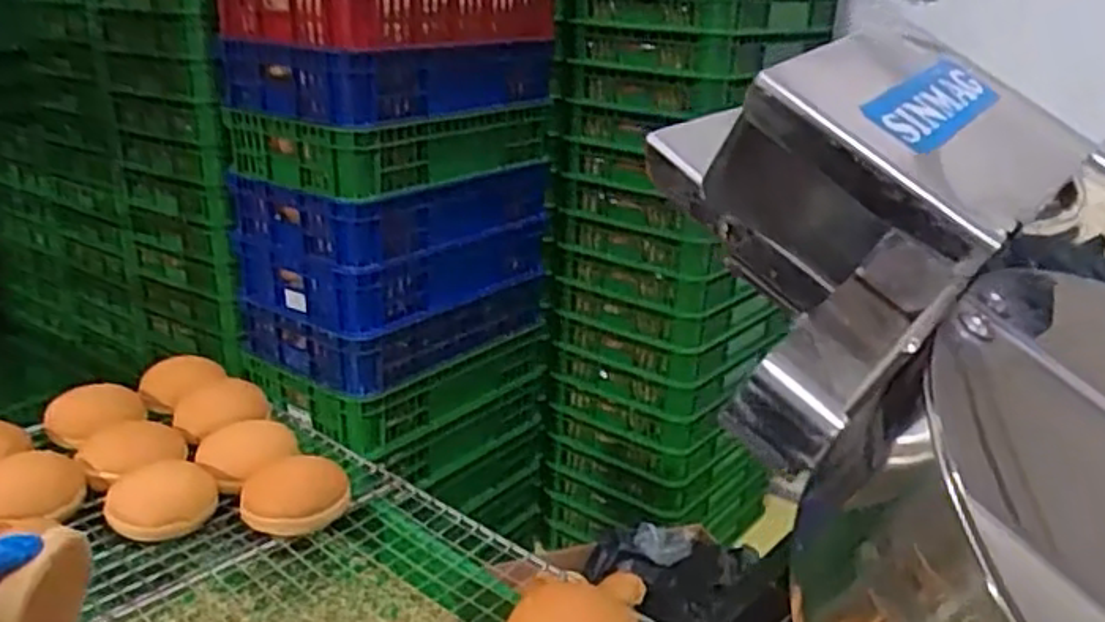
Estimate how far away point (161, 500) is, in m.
0.967
